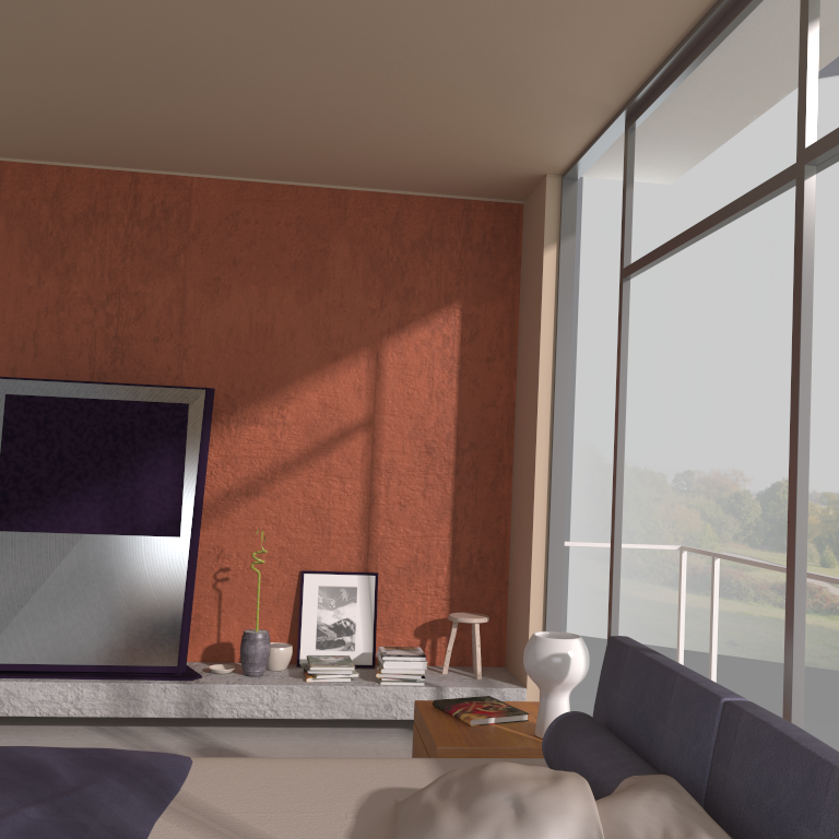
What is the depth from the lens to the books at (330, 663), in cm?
543.1
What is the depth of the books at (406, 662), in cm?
546.1
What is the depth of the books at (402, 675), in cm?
543.9
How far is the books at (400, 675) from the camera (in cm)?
546.3
